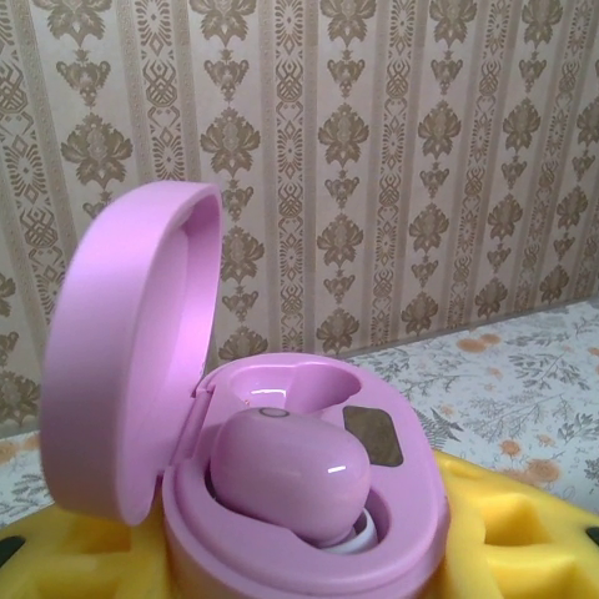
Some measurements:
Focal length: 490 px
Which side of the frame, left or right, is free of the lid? Right.
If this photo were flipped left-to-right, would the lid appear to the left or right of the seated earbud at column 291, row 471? Right.
